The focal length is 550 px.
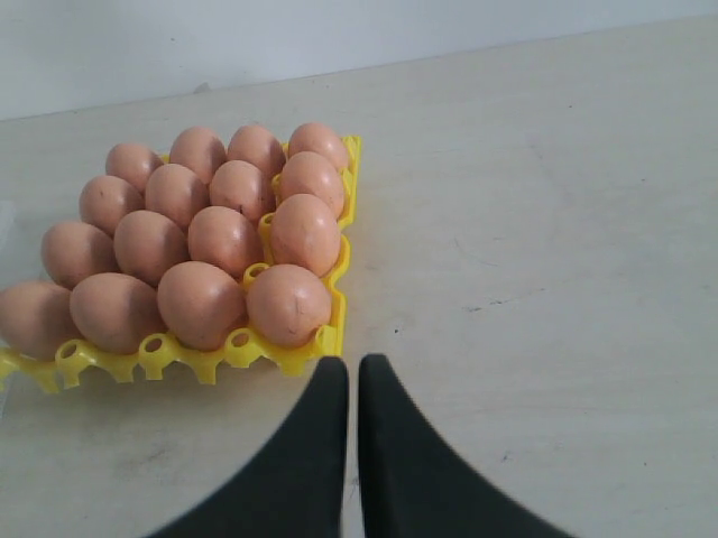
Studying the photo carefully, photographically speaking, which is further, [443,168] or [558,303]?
[443,168]

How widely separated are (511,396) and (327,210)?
147mm

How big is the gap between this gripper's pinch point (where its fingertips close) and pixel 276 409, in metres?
0.199

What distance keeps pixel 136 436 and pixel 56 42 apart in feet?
1.664

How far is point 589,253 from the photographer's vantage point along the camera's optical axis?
360 mm

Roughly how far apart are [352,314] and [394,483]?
0.905 feet

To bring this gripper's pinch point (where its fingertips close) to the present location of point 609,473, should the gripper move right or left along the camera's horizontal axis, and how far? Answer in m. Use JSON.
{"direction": "right", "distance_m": 0.115}

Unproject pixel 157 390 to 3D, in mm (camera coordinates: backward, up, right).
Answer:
(-327, -85, -117)

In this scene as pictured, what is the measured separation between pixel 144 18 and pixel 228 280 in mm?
431

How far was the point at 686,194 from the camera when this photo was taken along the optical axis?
393 millimetres

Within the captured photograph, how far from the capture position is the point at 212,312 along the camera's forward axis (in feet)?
0.965

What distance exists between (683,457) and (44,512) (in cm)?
30.5

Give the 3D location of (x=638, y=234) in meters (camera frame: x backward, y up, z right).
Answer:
(-0.368, 0.007, 0.186)

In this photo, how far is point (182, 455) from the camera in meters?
0.292

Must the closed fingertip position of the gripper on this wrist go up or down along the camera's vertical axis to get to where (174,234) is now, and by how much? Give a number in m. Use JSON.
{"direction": "up", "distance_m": 0.039}

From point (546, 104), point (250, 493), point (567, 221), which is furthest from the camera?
point (546, 104)

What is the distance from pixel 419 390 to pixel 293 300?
8.4cm

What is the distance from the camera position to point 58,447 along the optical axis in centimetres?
30.4

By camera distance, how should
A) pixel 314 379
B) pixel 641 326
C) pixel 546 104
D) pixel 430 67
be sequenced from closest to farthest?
1. pixel 314 379
2. pixel 641 326
3. pixel 546 104
4. pixel 430 67

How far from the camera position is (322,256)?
32.2 cm

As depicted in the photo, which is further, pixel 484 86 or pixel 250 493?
pixel 484 86

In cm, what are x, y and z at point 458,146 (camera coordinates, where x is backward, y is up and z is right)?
(-48.0, 8.7, 8.7)

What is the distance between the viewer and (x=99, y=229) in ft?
1.176

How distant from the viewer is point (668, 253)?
0.351 meters

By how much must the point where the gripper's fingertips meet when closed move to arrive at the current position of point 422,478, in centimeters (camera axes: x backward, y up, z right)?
(4.6, 0.1, 0.9)

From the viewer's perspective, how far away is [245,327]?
0.311 m
